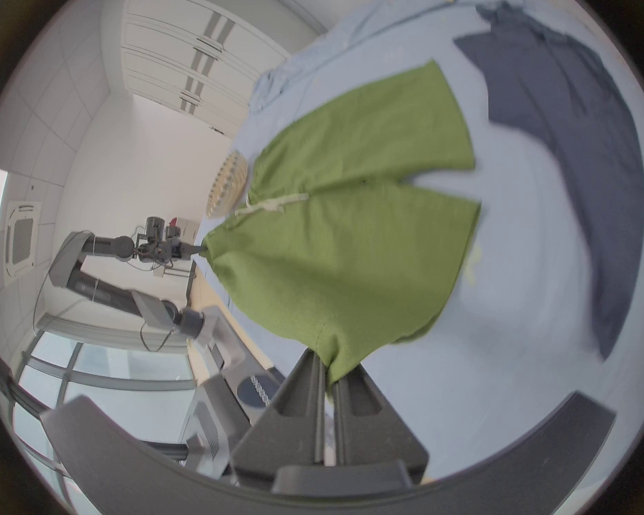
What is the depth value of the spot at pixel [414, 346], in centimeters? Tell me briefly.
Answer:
Approximately 14.8 centimeters.
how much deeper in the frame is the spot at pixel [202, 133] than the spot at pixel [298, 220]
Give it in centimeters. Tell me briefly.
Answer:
Approximately 228.9 centimeters.
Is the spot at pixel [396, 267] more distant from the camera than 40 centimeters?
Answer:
no
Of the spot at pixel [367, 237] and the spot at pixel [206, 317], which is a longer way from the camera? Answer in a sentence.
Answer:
I think the spot at pixel [206, 317].
